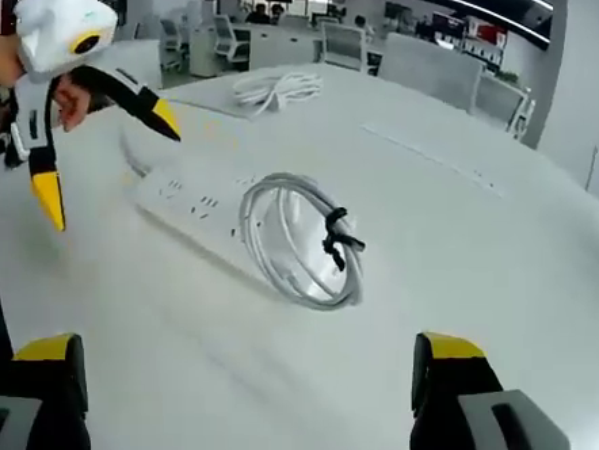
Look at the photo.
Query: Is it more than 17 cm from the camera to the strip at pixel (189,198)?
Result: Yes
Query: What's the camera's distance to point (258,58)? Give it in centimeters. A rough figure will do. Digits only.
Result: 272
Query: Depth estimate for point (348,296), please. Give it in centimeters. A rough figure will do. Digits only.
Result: 13
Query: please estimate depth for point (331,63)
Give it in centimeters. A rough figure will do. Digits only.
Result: 236
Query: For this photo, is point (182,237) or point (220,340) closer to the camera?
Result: point (220,340)
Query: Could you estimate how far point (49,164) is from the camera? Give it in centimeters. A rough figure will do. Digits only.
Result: 15
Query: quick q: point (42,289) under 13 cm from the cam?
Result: No
